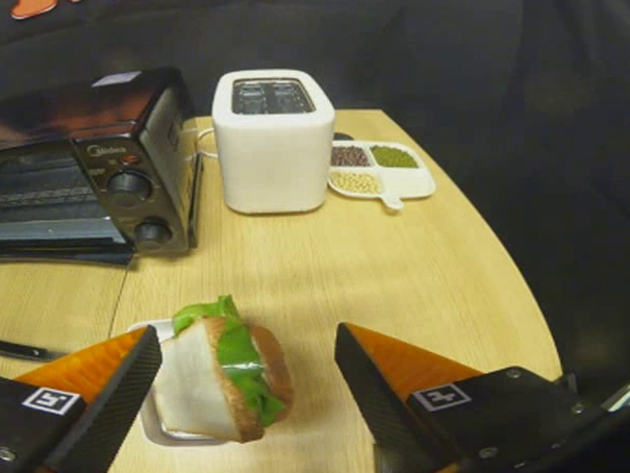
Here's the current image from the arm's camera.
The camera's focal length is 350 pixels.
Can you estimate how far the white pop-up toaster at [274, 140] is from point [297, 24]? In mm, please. 338 millimeters
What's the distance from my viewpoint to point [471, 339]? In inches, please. 12 inches
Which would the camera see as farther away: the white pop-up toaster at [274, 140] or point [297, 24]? Point [297, 24]
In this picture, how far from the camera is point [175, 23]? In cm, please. 47 centimeters
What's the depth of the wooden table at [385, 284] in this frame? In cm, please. 35 centimeters
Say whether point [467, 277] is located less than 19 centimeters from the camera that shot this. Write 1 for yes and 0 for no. 0
